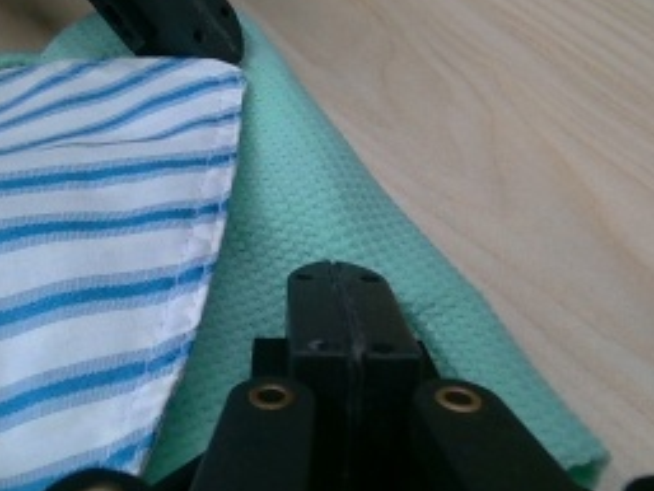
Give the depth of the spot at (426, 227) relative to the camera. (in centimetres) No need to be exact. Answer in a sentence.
From the viewpoint of this photo, the spot at (426, 227) is 14 cm away.
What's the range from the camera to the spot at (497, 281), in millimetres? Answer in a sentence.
Along the camera's viewing axis, the spot at (497, 281) is 127 mm out.
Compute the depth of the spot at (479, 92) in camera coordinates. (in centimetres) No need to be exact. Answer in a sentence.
The spot at (479, 92) is at a depth of 16 cm.
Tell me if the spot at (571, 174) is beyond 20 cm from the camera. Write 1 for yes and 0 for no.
0
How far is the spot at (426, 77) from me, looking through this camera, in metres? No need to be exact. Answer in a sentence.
Along the camera's viewing axis, the spot at (426, 77) is 0.16 m out.
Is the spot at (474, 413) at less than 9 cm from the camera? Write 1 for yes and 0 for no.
1
